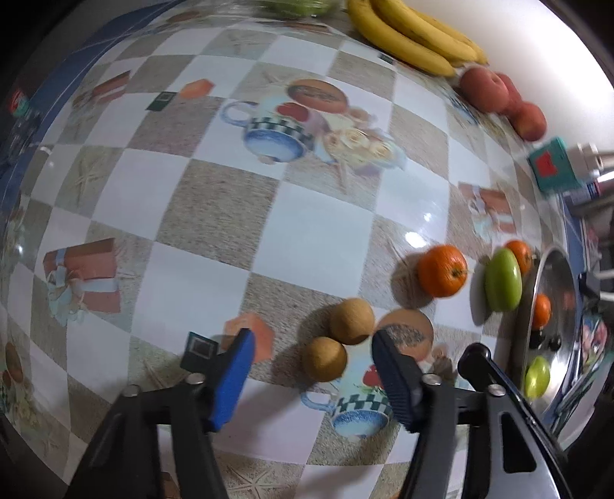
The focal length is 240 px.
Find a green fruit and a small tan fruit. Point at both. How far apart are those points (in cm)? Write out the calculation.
Green fruit: at (502, 279), depth ≈ 14.5 cm
Small tan fruit: at (325, 356), depth ≈ 11.5 cm
Difference in the image plane ≈ 15.1 cm
Depth difference = 14.5 − 11.5 = 3.0 cm
Straight-line distance = √(difference in the image plane² + depth difference²) = √(15.1² + 3.0²) = 15.4 cm
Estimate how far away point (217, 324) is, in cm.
12.5
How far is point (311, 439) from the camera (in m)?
0.127
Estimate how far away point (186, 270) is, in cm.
12.5
